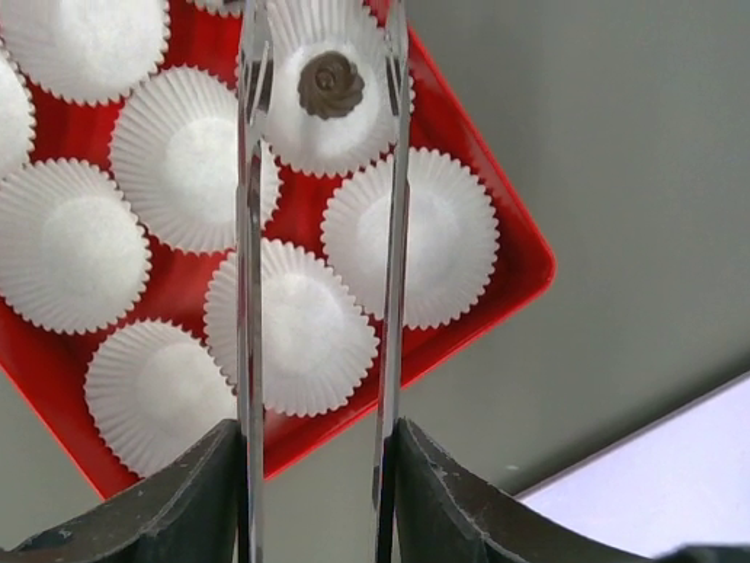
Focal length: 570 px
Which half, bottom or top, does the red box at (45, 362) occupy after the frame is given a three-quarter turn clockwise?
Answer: bottom
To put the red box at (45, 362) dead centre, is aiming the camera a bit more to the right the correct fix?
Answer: no
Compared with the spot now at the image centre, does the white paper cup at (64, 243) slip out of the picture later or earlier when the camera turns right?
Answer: earlier
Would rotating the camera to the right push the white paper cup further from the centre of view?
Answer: yes
